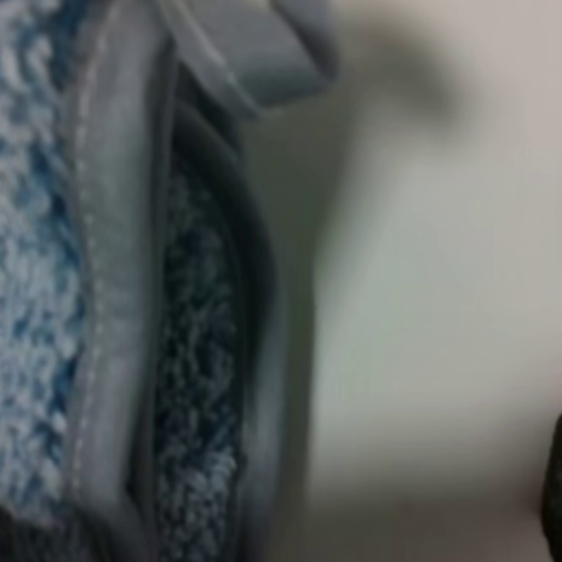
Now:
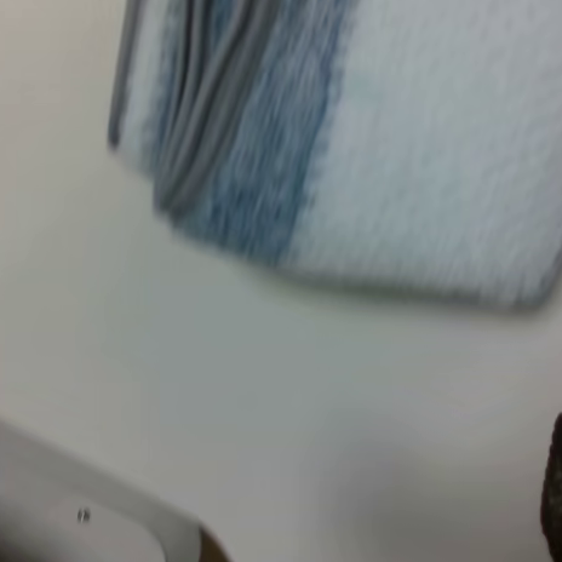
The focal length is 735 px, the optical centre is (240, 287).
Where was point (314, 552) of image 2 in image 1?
out of view
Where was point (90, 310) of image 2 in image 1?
out of view
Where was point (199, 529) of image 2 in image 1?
out of view
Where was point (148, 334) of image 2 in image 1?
out of view
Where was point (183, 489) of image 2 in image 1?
out of view
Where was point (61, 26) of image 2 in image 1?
out of view
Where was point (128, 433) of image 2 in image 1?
out of view
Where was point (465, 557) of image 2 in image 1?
out of view
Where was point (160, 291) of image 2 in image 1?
out of view
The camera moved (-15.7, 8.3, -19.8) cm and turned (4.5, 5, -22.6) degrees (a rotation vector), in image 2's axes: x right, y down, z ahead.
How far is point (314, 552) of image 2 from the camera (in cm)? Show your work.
Match in image 1: out of view, so can't triangulate
Depth ≈ 35.4 cm
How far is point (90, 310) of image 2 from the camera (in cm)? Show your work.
Match in image 1: out of view, so can't triangulate
Depth ≈ 33.0 cm
